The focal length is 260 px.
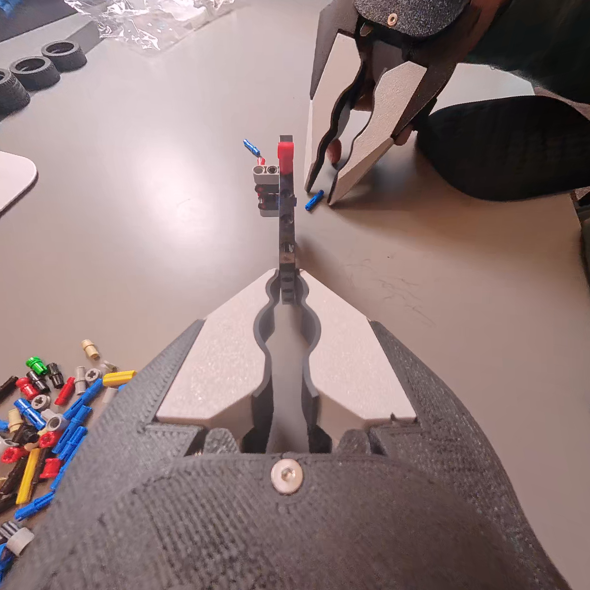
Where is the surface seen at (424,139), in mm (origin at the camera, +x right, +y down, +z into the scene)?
(129, -156, 269)

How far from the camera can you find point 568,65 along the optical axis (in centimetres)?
24.3

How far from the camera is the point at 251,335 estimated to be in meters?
0.088

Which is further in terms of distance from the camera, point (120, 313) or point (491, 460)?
point (120, 313)

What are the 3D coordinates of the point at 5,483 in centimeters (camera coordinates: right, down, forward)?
(-14.4, 9.3, 12.5)

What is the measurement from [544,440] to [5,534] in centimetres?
27.9

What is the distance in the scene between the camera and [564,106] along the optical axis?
285 millimetres

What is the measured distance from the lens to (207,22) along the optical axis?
15.43 inches

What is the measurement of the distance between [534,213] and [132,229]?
346mm

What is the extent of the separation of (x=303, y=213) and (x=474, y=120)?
204 mm

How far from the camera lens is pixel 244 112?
0.291 m

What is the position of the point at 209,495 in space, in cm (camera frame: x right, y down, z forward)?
(-1.6, 3.6, 4.7)

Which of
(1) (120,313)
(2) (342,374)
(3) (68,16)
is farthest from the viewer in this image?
(3) (68,16)

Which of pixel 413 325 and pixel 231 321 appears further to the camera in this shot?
pixel 413 325

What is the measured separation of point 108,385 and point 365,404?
0.505 ft

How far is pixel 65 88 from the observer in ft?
0.969

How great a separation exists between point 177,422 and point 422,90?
0.227 metres

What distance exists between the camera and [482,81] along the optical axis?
1.138ft

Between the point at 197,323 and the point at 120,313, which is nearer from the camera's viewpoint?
the point at 197,323

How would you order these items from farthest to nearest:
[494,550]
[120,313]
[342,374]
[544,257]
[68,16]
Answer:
[68,16]
[544,257]
[120,313]
[342,374]
[494,550]

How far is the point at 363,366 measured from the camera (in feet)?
0.258

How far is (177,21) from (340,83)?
14.00 inches

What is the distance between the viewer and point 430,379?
0.075 meters
